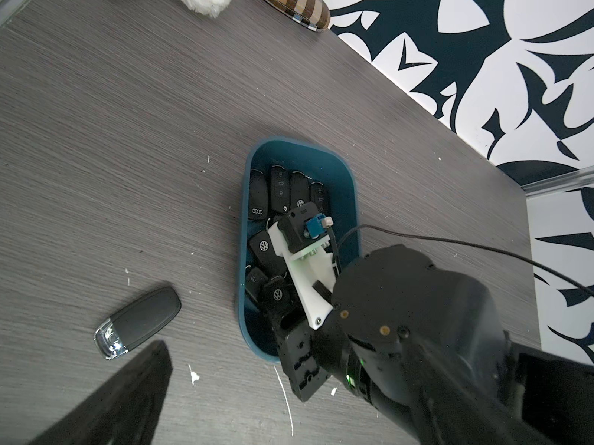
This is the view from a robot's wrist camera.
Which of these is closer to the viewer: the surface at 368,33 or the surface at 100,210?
surface at 100,210
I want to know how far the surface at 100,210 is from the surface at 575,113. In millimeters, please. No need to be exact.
941
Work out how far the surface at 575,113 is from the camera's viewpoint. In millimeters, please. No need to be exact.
601
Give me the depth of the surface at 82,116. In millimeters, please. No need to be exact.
269
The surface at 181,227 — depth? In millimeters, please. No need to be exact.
297
